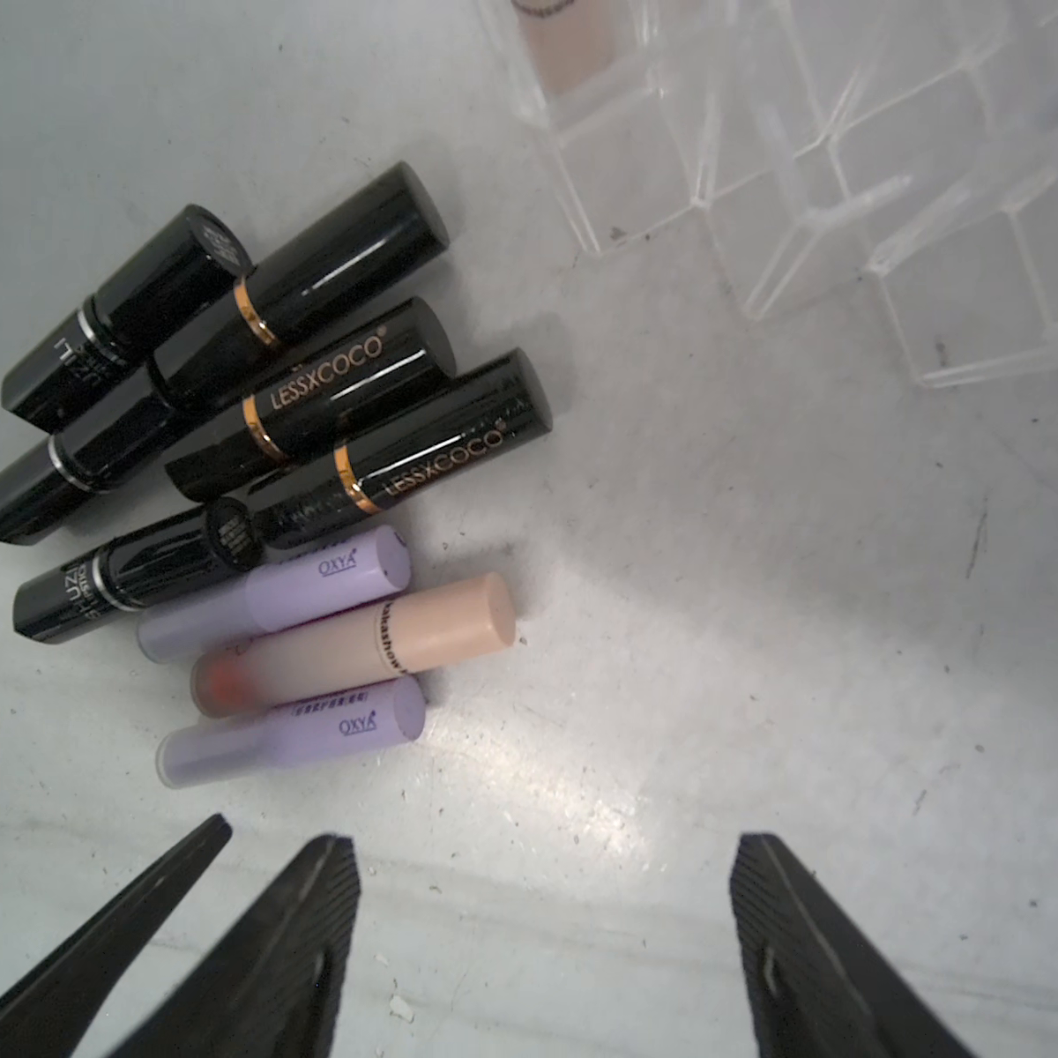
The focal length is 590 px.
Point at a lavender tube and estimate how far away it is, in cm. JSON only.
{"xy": [358, 570], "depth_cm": 15.1}
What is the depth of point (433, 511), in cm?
16.1
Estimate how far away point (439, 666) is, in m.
0.15
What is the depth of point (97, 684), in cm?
19.5
